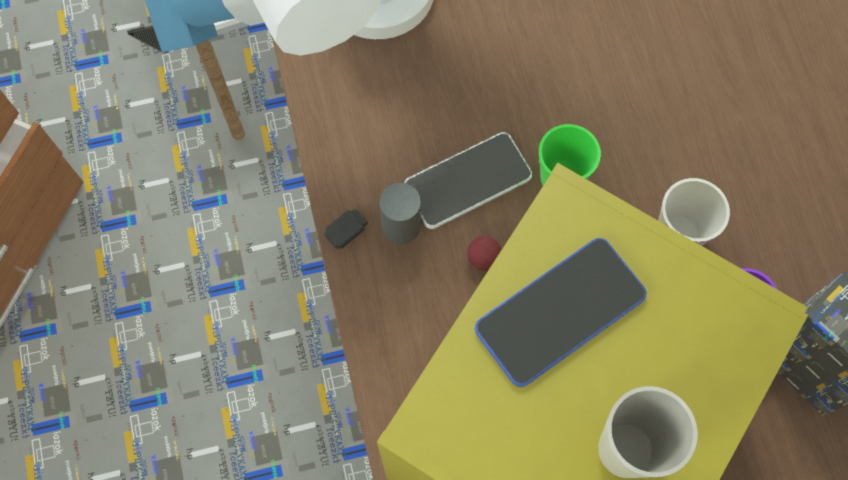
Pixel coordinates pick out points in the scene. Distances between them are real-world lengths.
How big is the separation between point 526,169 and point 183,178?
118.3 cm

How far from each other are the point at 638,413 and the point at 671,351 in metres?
0.081

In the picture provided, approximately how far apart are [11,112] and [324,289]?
68.3cm

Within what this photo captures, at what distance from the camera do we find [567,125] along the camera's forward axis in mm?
1189

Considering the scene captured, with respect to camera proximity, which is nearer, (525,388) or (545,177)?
(525,388)

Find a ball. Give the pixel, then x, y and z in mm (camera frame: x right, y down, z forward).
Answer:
(483, 252), at (66, 14, 1180)

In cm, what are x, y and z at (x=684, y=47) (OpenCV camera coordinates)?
(32.0, -23.6, 130.6)

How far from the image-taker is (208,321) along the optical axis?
2.148 m

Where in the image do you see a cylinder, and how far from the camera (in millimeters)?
[400, 213], 1150 millimeters

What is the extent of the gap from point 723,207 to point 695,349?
1.001 feet

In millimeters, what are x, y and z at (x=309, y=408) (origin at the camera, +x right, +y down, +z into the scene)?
(-225, 332, 2093)

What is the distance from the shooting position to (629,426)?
2.855 ft

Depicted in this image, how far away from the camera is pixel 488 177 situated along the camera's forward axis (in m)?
1.242

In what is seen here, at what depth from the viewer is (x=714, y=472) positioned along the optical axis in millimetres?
863

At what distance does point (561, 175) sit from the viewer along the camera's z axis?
0.944 m

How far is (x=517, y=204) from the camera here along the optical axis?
1.240m

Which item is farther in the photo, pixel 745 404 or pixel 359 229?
pixel 359 229

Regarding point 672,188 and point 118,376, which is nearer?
point 672,188

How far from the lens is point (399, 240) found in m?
1.210
